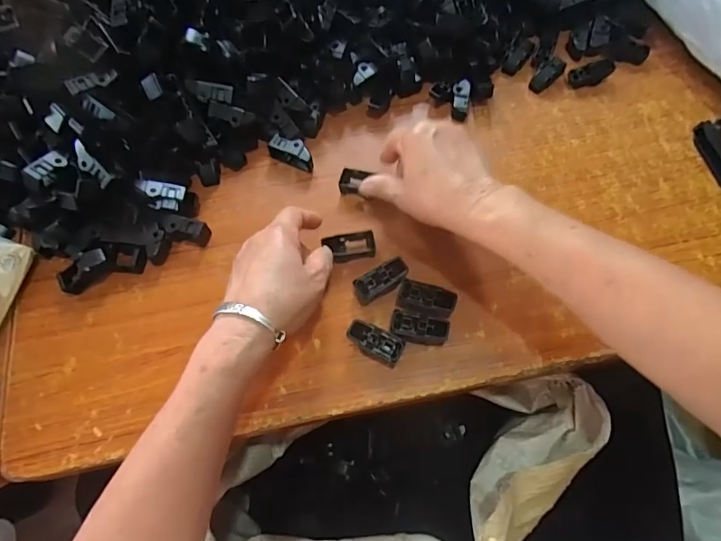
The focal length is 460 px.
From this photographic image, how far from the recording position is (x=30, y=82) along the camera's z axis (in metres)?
0.425

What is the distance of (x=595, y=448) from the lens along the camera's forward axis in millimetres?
411

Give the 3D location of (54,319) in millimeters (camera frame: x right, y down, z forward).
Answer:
(-287, 46, 433)

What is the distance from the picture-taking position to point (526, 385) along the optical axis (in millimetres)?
496

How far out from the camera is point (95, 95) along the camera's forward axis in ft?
1.395

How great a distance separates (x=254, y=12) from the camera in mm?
490

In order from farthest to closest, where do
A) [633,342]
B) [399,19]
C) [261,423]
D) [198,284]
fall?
[399,19]
[198,284]
[261,423]
[633,342]

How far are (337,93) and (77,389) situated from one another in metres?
0.379

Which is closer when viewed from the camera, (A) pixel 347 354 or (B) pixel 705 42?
(A) pixel 347 354

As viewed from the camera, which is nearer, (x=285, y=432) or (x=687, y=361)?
(x=687, y=361)

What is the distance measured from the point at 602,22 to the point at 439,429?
501 mm

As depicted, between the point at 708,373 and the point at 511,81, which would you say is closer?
the point at 708,373

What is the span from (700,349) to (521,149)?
28.0cm

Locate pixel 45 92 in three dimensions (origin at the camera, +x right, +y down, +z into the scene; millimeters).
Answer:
(-289, -163, 424)

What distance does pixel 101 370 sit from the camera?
0.413 m

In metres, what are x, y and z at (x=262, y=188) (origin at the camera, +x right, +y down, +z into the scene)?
(-0.102, -0.086, 0.485)

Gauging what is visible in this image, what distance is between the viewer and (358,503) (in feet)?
1.704

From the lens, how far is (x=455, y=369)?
403 millimetres

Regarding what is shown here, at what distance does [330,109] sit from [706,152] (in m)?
0.388

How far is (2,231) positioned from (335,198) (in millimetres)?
336

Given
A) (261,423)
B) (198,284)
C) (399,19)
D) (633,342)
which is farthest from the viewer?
(399,19)

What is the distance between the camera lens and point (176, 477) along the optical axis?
0.279 m

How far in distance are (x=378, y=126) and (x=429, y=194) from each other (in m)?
0.178
